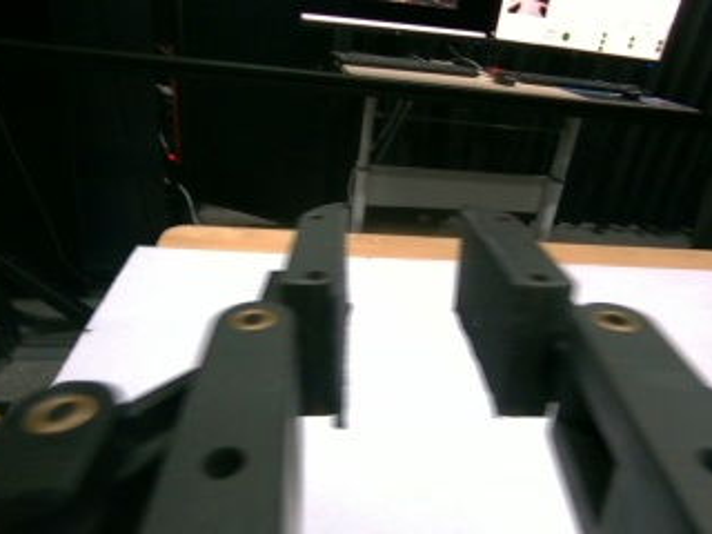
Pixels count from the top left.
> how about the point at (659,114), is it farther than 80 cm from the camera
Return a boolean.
True
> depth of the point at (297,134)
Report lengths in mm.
Its depth is about 1931 mm.
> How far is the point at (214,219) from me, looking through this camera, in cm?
About 206.2 cm.
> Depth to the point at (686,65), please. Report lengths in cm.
It's about 220.3 cm away.
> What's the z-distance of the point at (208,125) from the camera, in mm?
It's about 1907 mm away.
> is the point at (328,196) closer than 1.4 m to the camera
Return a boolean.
False
